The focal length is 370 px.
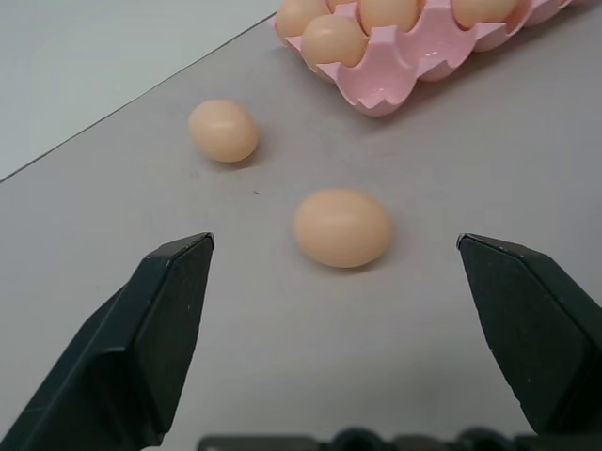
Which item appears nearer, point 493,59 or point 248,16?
point 493,59

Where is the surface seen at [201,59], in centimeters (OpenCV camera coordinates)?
(-8.9, -15.0, 32.7)

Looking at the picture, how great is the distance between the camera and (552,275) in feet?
0.24

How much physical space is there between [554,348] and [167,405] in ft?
0.24

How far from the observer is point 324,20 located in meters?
0.24

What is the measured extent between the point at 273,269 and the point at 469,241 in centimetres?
11.2

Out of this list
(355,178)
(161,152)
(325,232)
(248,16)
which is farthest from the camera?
(248,16)

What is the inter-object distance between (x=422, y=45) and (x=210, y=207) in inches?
6.91

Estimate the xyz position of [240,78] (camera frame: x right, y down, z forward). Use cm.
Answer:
(-5.0, -12.2, 29.9)

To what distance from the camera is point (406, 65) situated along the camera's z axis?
0.23 metres

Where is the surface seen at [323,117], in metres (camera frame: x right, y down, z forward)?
(0.015, -0.075, 0.252)

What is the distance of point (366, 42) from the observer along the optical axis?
9.64 inches

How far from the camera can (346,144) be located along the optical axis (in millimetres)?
234

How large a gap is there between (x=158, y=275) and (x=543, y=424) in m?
0.08

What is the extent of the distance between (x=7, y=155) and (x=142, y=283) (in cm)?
32.2

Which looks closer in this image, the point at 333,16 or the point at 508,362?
the point at 508,362

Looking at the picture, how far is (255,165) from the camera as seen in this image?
9.36 inches

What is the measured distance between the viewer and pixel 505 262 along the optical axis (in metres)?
0.08

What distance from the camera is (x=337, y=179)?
8.60 inches

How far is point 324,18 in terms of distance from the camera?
0.24 meters

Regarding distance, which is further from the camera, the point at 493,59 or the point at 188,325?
the point at 493,59

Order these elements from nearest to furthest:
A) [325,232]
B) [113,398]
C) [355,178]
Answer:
[113,398] → [325,232] → [355,178]

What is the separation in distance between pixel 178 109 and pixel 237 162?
91mm
